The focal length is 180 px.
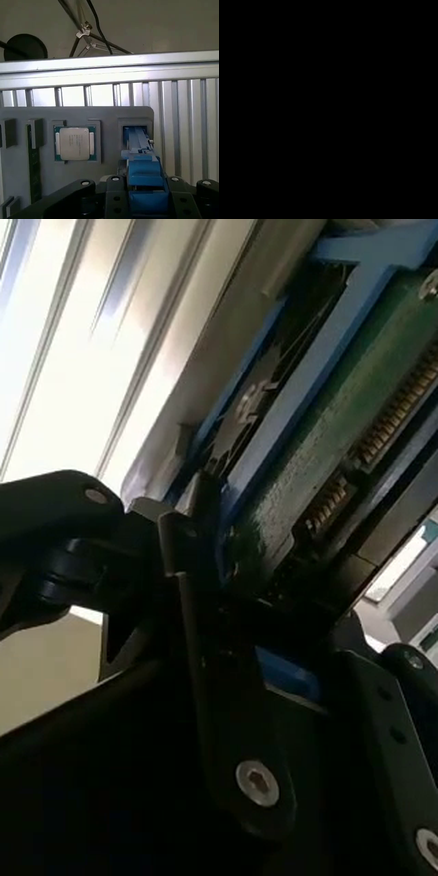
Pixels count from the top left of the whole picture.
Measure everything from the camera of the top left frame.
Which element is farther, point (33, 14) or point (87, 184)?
point (33, 14)

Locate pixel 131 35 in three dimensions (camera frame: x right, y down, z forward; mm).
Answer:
(130, -424, 1039)

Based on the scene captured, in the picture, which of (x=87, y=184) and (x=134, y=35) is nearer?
(x=87, y=184)

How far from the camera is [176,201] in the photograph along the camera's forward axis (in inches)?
3.13

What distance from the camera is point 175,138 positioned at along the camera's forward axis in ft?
0.810

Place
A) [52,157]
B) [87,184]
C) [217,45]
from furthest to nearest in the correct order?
[217,45], [52,157], [87,184]

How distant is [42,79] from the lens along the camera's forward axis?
0.251 meters

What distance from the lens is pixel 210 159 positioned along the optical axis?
24.5 centimetres

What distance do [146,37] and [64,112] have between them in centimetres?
93.4

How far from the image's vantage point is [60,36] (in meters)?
1.050

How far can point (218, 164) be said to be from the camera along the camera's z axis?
245mm

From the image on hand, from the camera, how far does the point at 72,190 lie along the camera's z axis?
0.096m

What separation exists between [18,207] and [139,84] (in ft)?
0.761

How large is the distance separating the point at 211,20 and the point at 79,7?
772 mm

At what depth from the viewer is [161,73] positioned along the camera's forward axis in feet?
0.801

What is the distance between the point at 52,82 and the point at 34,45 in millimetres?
875

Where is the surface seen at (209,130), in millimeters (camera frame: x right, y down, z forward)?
(141, 30, 244)
